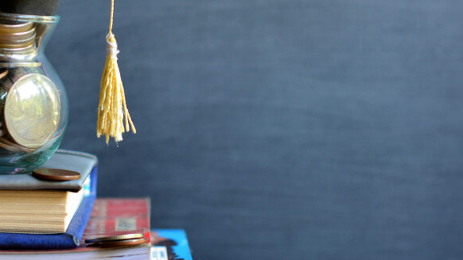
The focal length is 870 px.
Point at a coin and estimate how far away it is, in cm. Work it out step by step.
Position in the image: (32, 111)
Opposite edges: (28, 147), (39, 63)
Span in the image = √((39 − 28)² + (147 − 63)²) = 85 px
Real span ≈ 2.7 cm
Depth = focal length × real span ÷ span in the image = 870 × 2.7 ÷ 85 = 27.6 cm
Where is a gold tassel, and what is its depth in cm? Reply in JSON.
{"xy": [111, 77], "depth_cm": 28.1}
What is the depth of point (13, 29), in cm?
27.2
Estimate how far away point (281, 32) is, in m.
0.366
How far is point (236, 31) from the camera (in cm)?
36.6
